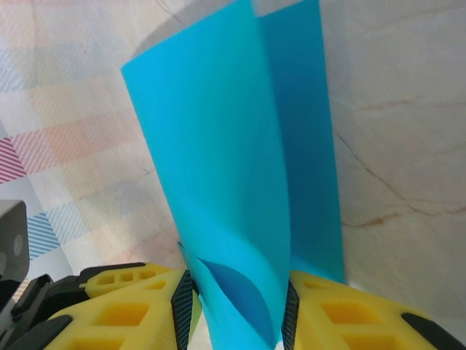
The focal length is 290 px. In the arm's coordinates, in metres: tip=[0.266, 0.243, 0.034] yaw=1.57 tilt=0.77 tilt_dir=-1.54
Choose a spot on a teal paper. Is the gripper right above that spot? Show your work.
Teal paper: at (199, 87)
Where the gripper would land: (280, 245)
Error right in the picture ≈ -0.019 m
Error up in the picture ≈ 0.059 m
Picture right, in the arm's axes = (cos(yaw), sin(yaw)) = (cos(1.57), sin(1.57)) = (0.001, 1.000)
Picture up, in the arm's axes = (-sin(yaw), cos(yaw)) = (-1.000, 0.001)
Move = error right × picture right + error up × picture up = -0.019 × (0.001, 1.000) + 0.059 × (-1.000, 0.001) = (-0.059, -0.019) m
Goal = tip + move = (0.266, 0.243) + (-0.059, -0.019) = (0.207, 0.224) m
Distance to move = √((-0.059)² + (-0.019)²) = 0.062 m
Lined up (within 0.02 m)? 0.062 ≥ 0.02, so no
